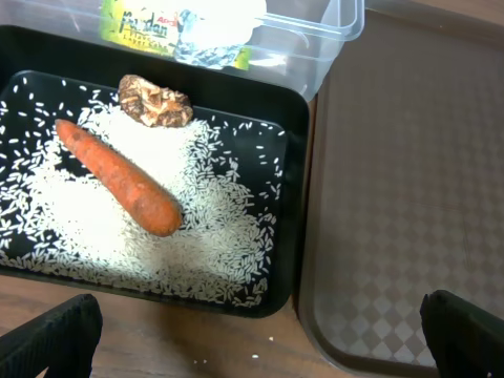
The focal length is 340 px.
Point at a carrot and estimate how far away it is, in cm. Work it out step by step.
Pixel: (145, 200)
Opposite edges: (105, 186), (130, 161)
Apparent span = √((130 - 105)² + (186 - 161)²) = 35 px
Actual span ≈ 2.5 cm
Depth = focal length · actual span / apparent span = 340 · 2.5 / 35 = 24.3 cm
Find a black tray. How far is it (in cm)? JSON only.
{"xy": [6, 54], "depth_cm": 28.1}
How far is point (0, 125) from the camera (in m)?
0.273
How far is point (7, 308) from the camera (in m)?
0.224
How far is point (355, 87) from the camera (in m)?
0.349
